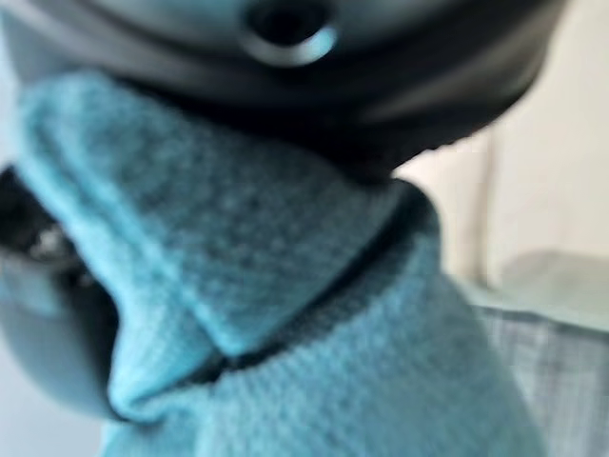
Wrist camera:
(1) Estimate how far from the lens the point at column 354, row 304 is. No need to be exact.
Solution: 0.06m
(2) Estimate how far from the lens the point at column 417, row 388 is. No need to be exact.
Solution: 0.06m
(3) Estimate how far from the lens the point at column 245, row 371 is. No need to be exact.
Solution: 0.06m
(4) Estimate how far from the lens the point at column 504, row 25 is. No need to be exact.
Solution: 0.04m
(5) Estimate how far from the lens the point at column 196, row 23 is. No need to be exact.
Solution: 0.04m
